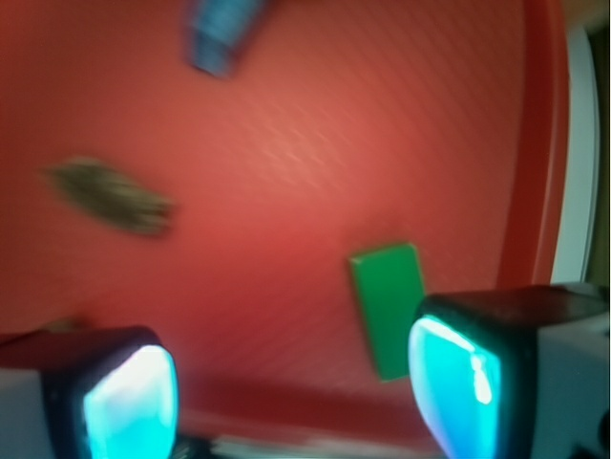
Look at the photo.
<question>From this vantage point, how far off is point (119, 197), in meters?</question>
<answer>0.159 meters</answer>
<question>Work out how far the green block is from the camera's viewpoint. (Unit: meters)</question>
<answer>0.157 meters</answer>
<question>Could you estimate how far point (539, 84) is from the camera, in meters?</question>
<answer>0.158 meters</answer>
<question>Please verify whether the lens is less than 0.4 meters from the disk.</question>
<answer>I don't see any disk in this image.</answer>
